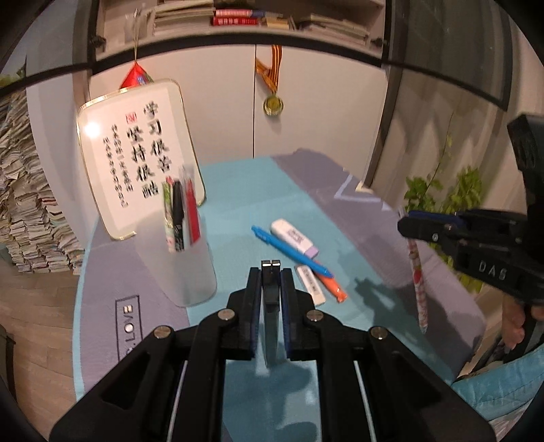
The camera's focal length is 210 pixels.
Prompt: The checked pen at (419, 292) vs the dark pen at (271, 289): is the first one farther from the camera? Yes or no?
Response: Yes

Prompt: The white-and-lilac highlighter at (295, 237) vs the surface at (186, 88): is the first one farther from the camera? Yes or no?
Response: No

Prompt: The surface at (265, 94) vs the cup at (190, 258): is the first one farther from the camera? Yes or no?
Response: Yes

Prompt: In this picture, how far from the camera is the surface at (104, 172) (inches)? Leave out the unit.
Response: 9.5

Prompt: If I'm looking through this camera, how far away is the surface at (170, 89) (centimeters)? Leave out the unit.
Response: 27.5

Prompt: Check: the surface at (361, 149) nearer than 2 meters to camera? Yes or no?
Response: Yes

